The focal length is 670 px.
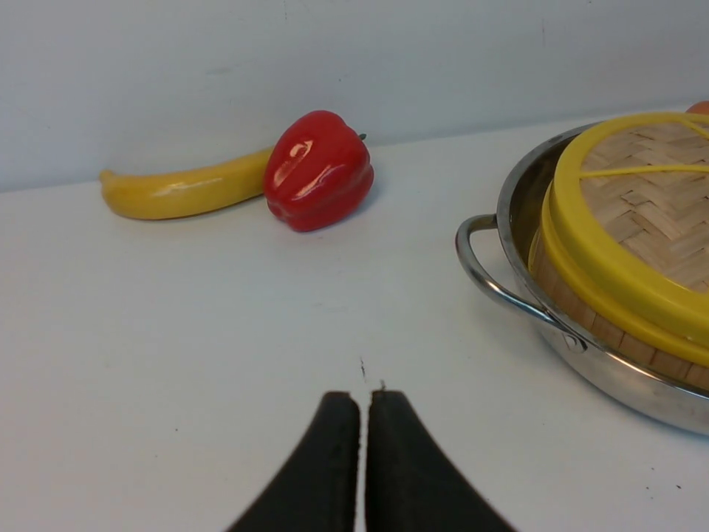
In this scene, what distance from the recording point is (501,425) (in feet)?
1.275

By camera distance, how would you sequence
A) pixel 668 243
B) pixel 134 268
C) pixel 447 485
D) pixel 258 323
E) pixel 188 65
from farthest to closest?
pixel 188 65, pixel 134 268, pixel 258 323, pixel 668 243, pixel 447 485

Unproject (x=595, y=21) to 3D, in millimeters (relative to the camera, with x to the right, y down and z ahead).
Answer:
(210, -214, 589)

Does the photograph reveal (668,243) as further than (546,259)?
No

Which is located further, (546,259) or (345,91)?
(345,91)

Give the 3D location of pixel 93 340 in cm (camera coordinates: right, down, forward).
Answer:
(-17.4, 5.0, 44.3)

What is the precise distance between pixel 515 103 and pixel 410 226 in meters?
0.188

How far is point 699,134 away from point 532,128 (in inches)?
8.69

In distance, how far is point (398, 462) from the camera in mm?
89

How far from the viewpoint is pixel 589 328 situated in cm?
36.5

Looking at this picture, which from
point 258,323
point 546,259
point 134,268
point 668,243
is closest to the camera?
point 668,243

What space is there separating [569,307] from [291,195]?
0.221 m

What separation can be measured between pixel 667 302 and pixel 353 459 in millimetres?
277

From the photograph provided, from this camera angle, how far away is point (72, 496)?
359 mm

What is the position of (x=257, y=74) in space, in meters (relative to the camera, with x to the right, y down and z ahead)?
(-0.081, -0.160, 0.561)

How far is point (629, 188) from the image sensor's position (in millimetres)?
393

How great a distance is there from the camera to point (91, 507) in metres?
0.354

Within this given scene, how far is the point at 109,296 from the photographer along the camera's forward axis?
47.4 centimetres

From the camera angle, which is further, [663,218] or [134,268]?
[134,268]

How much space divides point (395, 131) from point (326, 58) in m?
0.100

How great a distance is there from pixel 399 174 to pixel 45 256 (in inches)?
11.61

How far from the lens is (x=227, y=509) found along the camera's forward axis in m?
0.352

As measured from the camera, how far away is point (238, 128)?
1.936 ft
